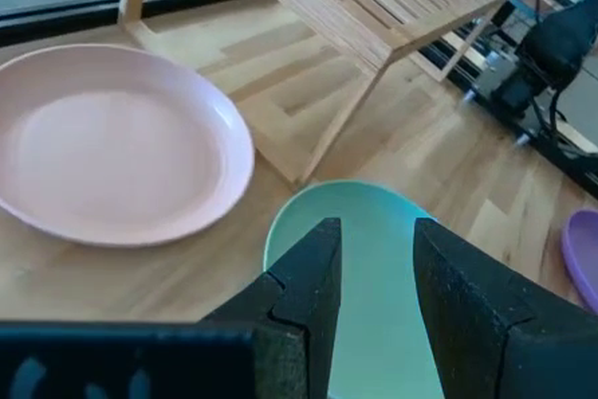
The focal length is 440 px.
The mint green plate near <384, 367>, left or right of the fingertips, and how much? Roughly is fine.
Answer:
right by 0.02 meters
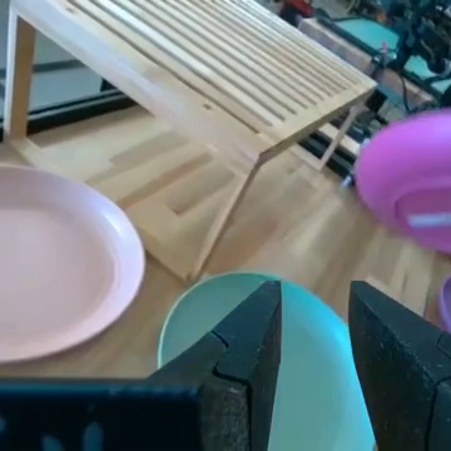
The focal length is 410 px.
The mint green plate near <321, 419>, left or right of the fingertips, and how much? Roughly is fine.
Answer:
right by 0.02 meters
